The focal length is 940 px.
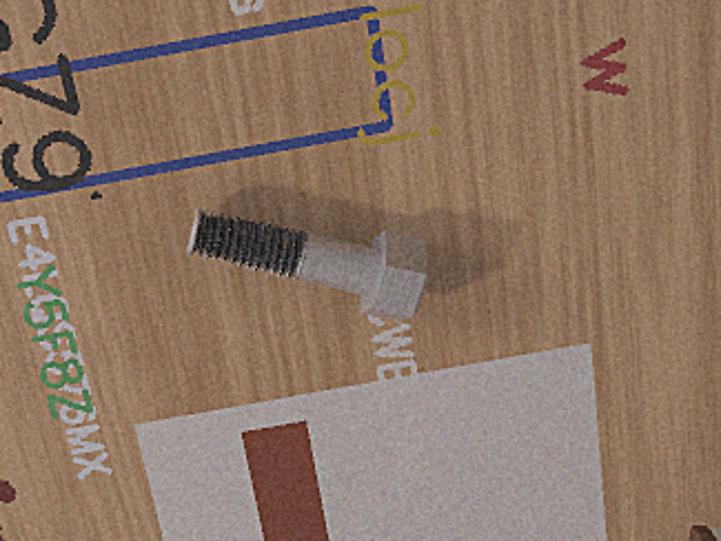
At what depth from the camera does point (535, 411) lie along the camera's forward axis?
0.21 m

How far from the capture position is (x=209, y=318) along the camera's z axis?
0.19 meters

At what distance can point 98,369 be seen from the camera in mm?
195

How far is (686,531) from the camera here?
0.23 metres

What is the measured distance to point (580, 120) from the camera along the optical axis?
0.621 ft

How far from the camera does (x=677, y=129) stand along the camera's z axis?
0.632ft

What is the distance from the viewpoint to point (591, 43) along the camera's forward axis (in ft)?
0.60

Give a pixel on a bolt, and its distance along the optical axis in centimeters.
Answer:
[322,260], 17.9 centimeters
